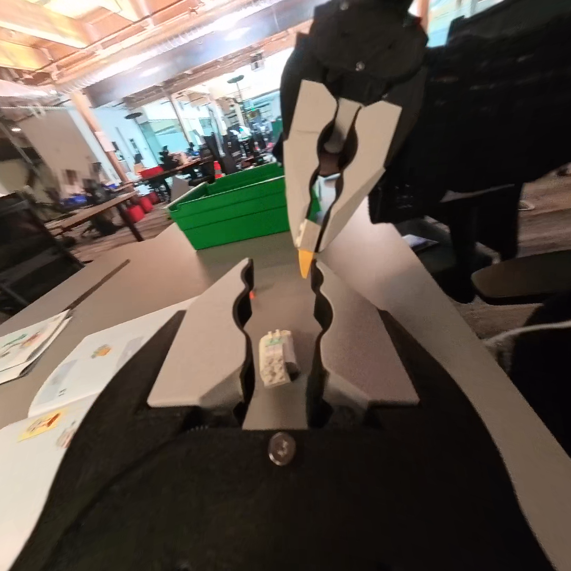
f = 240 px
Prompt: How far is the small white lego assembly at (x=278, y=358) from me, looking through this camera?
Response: 193mm

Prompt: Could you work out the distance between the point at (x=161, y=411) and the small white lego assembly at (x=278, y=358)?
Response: 138mm

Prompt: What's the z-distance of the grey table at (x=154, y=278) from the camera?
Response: 464mm

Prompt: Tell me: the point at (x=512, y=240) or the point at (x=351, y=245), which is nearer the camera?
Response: the point at (x=351, y=245)

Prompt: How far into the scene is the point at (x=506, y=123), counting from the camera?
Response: 226mm

